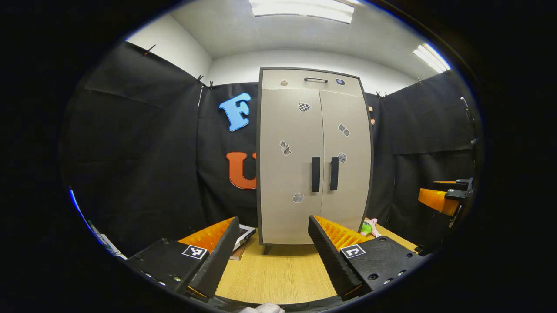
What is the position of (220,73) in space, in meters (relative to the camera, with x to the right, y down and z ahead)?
(-0.690, -1.174, 1.296)

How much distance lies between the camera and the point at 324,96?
48.6 cm

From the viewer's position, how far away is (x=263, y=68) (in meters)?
0.533

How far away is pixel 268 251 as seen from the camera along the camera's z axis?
1.896 feet

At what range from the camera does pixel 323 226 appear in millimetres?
120

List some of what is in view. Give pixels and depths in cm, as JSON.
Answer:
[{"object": "beige shoe cabinet", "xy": [313, 156], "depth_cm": 49.3}]

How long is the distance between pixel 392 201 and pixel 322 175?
1.188 m

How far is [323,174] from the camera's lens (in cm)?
49.5

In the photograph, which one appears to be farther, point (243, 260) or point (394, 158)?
point (394, 158)

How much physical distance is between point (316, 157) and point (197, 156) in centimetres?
86.8

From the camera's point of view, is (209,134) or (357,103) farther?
(209,134)

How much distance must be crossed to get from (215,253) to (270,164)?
43.8cm

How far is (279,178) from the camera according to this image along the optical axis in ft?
1.654

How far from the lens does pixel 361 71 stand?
1.290 metres

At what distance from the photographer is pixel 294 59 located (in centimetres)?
130.2

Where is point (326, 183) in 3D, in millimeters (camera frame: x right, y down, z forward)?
(184, 107, 496)

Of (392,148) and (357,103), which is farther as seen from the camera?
(392,148)

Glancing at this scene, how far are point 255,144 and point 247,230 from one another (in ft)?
2.248
